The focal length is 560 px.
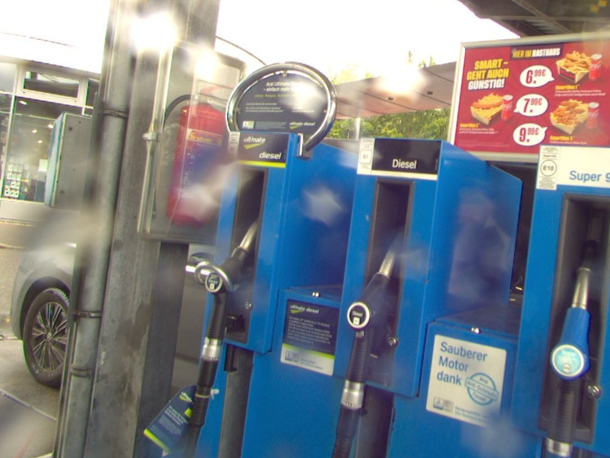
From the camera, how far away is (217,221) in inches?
74.6

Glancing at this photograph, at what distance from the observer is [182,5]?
2038 millimetres

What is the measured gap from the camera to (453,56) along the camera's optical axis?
128 cm

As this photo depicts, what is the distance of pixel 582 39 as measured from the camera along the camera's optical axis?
1.12 metres

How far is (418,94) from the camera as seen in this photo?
13.6 metres

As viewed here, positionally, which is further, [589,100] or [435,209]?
[589,100]

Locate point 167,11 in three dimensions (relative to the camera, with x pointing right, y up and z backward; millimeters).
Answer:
(-497, 766, -2069)

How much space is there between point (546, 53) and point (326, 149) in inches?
22.2

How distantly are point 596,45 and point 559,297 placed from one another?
1308 mm

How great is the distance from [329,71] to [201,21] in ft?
2.71

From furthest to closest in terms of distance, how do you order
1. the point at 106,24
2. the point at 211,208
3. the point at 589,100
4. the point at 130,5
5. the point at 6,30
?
the point at 6,30, the point at 106,24, the point at 130,5, the point at 211,208, the point at 589,100

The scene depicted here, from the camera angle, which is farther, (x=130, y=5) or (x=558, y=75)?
(x=130, y=5)

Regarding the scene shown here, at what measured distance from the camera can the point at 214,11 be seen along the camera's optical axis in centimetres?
198

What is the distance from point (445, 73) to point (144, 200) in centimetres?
103

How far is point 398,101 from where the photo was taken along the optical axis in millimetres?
14633

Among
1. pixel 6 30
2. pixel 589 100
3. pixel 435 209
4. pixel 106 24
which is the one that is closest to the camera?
pixel 435 209

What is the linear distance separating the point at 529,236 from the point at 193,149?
1120 mm

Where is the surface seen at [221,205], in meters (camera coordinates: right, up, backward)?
(-0.28, 0.08, -1.96)

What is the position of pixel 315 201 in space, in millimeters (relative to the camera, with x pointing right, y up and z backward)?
(31, 70, -1456)

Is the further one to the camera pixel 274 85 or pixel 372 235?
pixel 372 235

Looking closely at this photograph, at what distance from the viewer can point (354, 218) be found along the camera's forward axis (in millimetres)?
1594

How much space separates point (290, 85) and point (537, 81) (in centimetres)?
59

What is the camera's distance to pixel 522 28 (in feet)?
3.81
